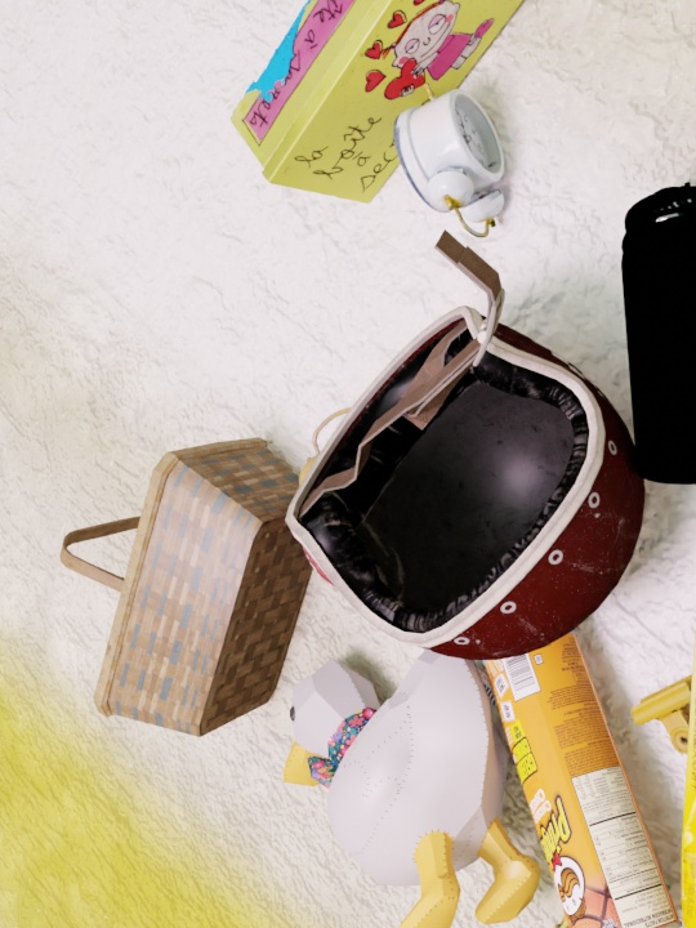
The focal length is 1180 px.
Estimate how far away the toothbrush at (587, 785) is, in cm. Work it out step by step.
Opposite edges: (585, 703), (657, 905)
True size parallel to the image plane ≈ 16.2 cm
Apparent size = √((657 − 585)² + (905 − 703)²) = 214 px
Distance from the camera = focal length × true size / apparent size = 1180 × 16.2 / 214 = 89.3 cm
